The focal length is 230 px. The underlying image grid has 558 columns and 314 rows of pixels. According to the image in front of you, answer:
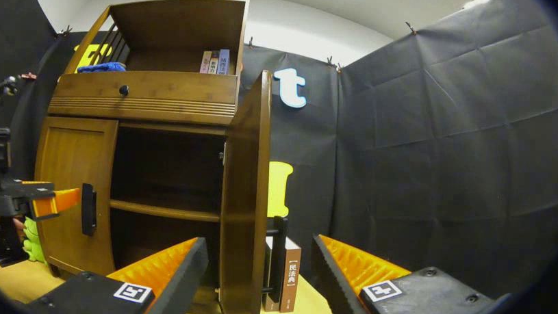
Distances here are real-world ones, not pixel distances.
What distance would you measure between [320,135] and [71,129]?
1.14 m

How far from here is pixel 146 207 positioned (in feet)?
1.44

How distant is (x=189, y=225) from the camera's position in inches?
29.01

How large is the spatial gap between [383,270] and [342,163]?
1135 mm

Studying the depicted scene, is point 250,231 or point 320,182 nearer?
point 250,231

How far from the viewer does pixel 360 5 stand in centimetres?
167.1

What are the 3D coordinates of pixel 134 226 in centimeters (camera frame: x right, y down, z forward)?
(-52.7, 30.9, 65.9)

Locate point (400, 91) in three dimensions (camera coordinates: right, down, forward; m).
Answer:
(0.590, -0.336, 0.892)

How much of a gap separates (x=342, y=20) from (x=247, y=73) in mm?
1671

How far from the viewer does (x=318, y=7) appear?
70.48 inches

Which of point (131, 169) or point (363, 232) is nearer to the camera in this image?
point (131, 169)

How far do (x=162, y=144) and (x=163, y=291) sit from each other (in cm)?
78.6

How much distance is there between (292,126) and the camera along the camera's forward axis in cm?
117.3

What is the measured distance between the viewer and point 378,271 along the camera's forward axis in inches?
3.58

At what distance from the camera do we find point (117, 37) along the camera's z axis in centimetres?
64.3

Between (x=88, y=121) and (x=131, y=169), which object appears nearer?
(x=88, y=121)

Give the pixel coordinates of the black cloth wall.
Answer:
[454, 148]

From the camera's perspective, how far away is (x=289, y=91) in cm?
117.8
